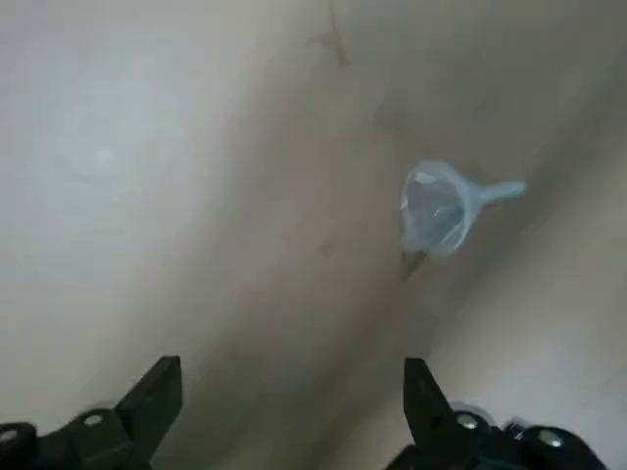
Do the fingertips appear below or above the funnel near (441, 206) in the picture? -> below
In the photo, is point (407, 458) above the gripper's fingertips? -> no
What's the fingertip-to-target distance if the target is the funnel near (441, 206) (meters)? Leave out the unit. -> 0.307
